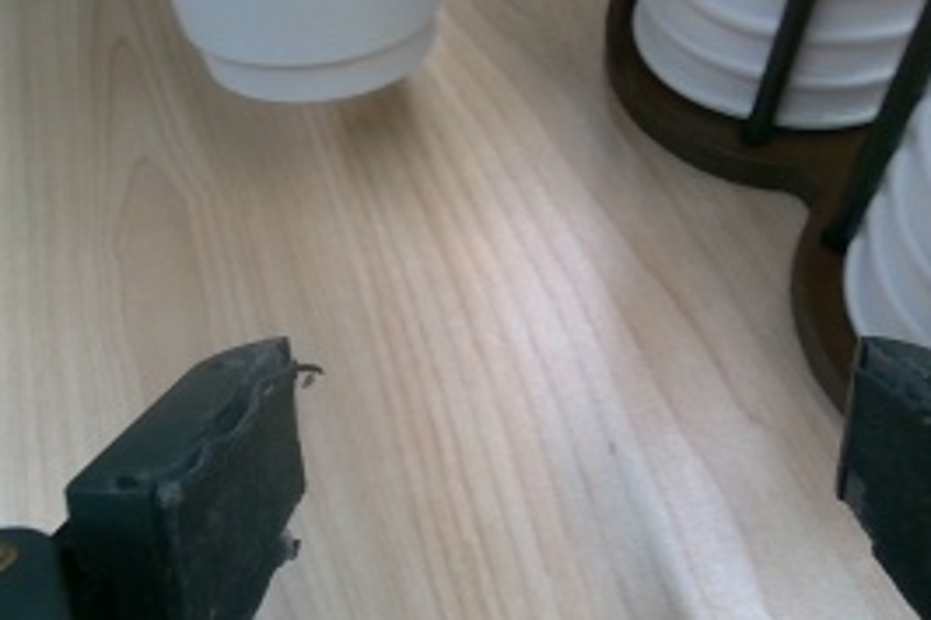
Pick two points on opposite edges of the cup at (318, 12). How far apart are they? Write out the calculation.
True size: about 6.0 cm
Edge pixels: (176, 12), (435, 12)
Apparent size = 435 - 176 = 259 px
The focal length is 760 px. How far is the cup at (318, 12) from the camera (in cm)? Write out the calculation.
Distance = focal length * true size / apparent size = 760 * 6.0 / 259 = 17.6 cm
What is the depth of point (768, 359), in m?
0.18
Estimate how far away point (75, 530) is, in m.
0.07
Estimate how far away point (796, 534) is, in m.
0.17
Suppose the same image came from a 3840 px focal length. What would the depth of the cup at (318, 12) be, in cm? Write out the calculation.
Distance = focal length * true size / apparent size = 3840 * 6.0 / 259 = 89.0 cm
